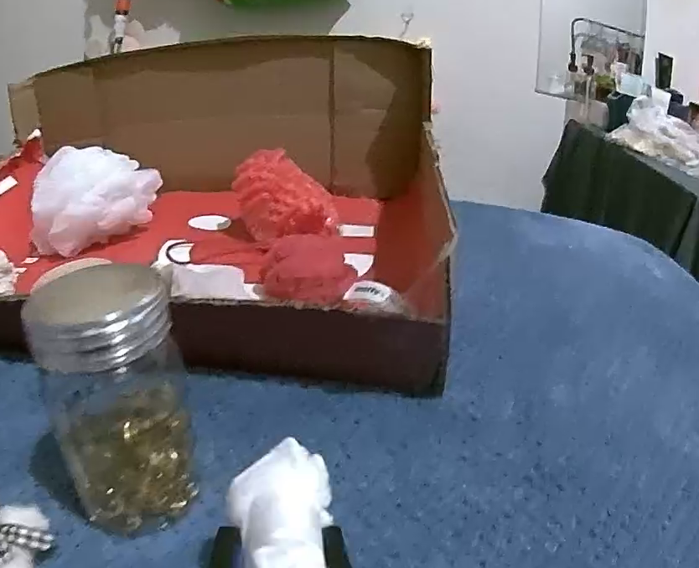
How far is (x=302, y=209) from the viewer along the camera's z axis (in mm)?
309

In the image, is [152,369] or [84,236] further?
[84,236]

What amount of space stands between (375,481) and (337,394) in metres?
0.048

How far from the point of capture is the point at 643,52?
43.75 inches

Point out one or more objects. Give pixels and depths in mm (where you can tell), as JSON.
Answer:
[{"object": "checked bow", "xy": [12, 534], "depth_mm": 117}, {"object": "glass jar", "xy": [121, 410]}]

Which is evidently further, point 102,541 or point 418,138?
point 418,138

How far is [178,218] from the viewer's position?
0.383 m

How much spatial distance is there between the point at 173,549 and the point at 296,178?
0.787ft

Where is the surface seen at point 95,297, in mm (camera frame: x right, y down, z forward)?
(-65, 1, 122)

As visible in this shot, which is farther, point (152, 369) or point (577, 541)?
point (577, 541)

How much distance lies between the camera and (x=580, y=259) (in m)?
0.375

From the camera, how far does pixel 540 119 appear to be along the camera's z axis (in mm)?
1246

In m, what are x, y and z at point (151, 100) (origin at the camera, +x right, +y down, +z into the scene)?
(-0.164, -0.170, 0.411)

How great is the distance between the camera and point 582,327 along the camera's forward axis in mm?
277

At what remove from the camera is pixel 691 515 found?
0.510 feet

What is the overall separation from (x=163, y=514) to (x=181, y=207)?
0.311 metres

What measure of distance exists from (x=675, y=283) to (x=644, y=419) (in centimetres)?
20.9

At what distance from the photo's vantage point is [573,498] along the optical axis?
0.535 feet
